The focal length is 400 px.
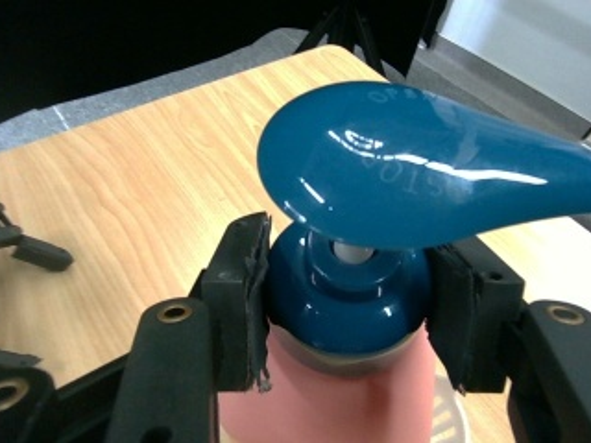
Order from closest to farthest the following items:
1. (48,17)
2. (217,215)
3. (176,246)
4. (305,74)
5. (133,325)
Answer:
(133,325) → (176,246) → (217,215) → (305,74) → (48,17)

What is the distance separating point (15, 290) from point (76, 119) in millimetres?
1309

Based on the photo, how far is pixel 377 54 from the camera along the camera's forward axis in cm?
141.8

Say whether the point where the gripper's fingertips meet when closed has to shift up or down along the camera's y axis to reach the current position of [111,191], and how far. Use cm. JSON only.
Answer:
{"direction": "up", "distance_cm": 3.9}

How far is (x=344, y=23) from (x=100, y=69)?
32.39 inches

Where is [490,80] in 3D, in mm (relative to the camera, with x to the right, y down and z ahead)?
(818, -593, 1650)

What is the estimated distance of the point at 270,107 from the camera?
1.615ft

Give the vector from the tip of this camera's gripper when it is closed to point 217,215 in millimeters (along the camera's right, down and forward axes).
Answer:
(-88, -15, 278)

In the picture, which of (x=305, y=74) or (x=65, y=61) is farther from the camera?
(x=65, y=61)

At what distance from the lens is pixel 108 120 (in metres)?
0.463

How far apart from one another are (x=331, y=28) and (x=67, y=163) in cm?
126.7

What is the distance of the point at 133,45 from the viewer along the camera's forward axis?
115.1 cm

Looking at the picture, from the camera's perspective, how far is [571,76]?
142.4 centimetres

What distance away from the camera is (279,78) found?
528 millimetres

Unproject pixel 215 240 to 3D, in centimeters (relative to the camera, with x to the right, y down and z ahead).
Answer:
(-7.4, 1.8, 37.1)

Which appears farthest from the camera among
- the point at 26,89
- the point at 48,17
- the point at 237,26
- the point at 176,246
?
the point at 237,26

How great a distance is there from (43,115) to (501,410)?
5.419 feet

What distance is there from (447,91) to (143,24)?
1.183 m

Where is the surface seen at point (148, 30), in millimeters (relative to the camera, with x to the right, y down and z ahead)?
(-417, -544, 1147)

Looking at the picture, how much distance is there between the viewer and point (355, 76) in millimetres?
538

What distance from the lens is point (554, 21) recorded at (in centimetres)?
139.5

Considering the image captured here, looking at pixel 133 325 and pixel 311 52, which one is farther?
pixel 311 52

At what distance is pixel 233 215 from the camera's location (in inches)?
15.41

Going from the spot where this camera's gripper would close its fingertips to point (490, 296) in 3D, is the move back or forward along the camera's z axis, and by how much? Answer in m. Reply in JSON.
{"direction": "back", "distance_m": 0.041}

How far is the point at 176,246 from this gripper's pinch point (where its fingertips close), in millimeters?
282

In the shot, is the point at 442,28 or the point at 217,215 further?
the point at 442,28

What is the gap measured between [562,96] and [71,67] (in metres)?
1.660
